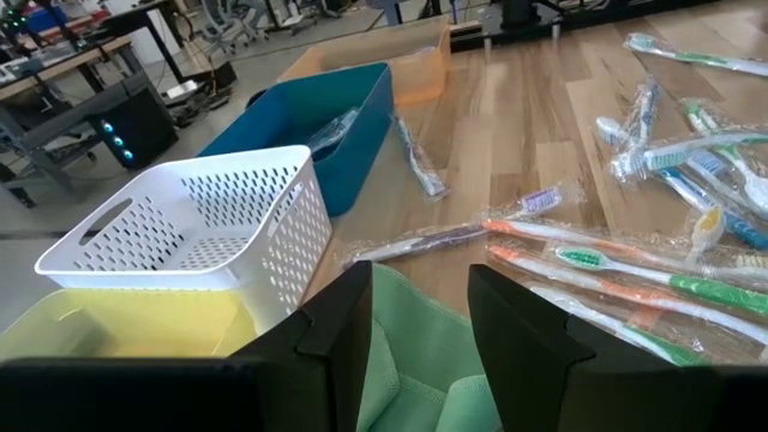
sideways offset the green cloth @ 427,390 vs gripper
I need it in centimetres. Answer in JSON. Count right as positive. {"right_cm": 1.3}
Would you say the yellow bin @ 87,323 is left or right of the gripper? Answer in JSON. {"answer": "left"}
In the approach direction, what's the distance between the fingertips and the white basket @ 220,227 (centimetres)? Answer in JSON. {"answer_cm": 29.0}
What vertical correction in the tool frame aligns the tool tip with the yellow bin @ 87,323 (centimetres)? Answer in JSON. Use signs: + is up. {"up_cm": -12.2}
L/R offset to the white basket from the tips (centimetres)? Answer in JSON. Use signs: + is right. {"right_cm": -18.9}
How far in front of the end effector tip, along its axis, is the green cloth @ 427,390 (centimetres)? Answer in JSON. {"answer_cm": 8.0}
